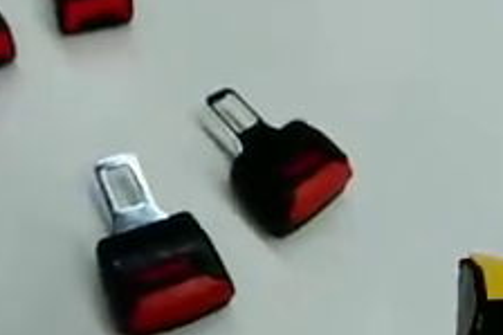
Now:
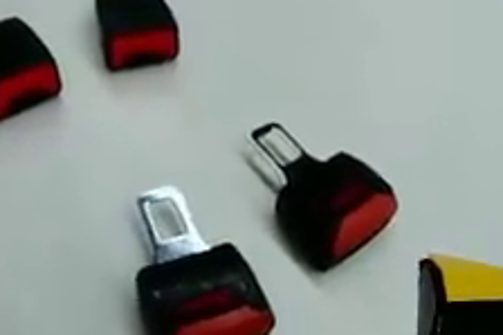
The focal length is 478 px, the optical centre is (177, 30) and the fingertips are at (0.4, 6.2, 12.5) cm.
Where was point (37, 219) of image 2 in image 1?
out of view
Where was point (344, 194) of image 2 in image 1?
[300, 162]
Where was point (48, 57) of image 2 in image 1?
[1, 22]
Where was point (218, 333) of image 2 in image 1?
[179, 303]
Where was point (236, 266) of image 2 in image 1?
[194, 235]
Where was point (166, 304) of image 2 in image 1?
[127, 273]
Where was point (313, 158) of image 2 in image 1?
[268, 125]
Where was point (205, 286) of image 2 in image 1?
[164, 256]
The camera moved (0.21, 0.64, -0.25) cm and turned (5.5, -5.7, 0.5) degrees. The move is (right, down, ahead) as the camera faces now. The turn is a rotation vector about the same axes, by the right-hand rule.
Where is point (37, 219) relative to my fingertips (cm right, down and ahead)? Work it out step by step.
Same point in image 1: out of view, so can't triangulate
Depth by eye ≈ 23.2 cm
Right of the camera ≈ -7.5 cm
Down from the camera ≈ 10.0 cm
From the fingertips = (right, down, depth) - fingertips = (-7.5, 10.0, 23.2) - (0.4, 6.2, 12.5) = (-7.9, 3.8, 10.7) cm
Is that point where the fingertips would close? no
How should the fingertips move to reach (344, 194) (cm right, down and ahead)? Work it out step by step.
Same point in image 1: (300, 162)
Lens distortion: too large to triangulate
Depth by eye ≈ 21.1 cm
Right of the camera ≈ 8.1 cm
Down from the camera ≈ 7.9 cm
From the fingertips = (right, down, depth) - fingertips = (8.1, 7.9, 21.1) - (0.4, 6.2, 12.5) = (7.7, 1.7, 8.6) cm
Is that point where the fingertips would close? no
